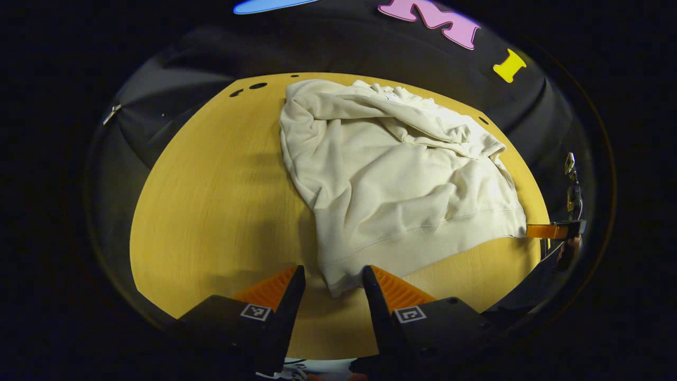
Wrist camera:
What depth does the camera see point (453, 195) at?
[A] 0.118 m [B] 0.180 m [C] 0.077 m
B
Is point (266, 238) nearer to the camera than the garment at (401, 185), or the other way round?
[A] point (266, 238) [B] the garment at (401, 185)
A
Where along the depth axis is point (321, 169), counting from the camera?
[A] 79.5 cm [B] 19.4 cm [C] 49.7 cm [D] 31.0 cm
B
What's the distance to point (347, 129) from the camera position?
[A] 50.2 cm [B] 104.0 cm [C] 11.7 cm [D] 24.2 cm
D
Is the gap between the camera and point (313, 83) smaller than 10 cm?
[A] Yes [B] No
B
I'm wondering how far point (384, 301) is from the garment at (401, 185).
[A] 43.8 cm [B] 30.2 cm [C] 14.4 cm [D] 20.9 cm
C
